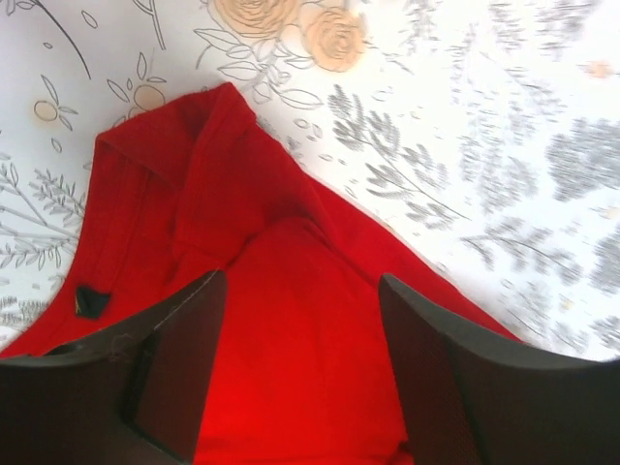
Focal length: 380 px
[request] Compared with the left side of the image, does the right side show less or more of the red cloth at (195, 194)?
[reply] less
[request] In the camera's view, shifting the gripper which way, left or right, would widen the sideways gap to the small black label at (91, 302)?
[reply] right
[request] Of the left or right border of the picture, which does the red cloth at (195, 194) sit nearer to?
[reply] left
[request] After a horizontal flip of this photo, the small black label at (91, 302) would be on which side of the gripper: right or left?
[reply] right
